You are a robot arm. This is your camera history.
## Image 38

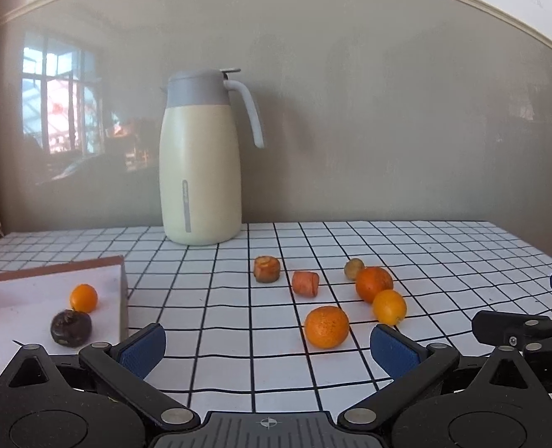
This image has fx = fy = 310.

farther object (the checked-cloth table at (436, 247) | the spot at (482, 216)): the spot at (482, 216)
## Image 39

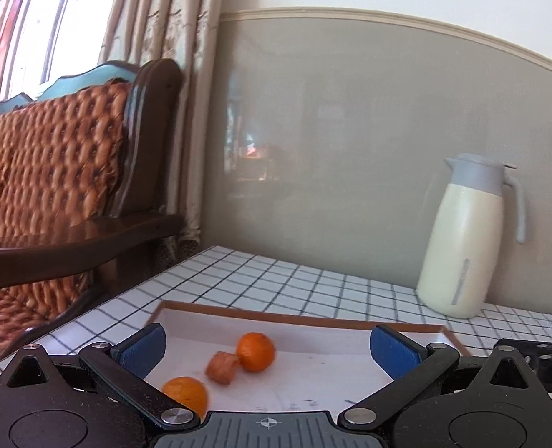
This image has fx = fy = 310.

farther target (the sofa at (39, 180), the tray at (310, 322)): the sofa
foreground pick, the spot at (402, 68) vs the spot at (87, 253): the spot at (87, 253)
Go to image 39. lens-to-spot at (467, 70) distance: 0.516 metres
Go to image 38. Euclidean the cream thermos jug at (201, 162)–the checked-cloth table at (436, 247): 0.412 metres
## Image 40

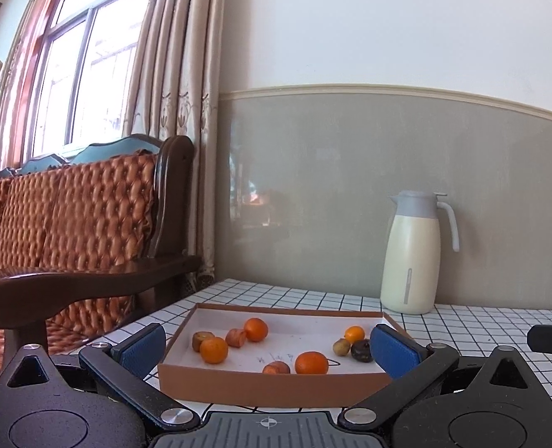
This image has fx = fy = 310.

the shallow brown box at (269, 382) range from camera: 0.305 metres
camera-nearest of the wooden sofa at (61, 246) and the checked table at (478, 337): the checked table
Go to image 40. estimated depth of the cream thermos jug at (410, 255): 0.646 metres
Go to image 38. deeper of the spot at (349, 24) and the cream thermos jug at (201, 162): the spot at (349, 24)
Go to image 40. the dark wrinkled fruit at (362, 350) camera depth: 0.427 metres
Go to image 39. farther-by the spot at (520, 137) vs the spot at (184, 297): 0.065 metres
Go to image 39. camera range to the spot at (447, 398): 0.058 metres
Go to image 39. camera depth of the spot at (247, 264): 0.602 metres
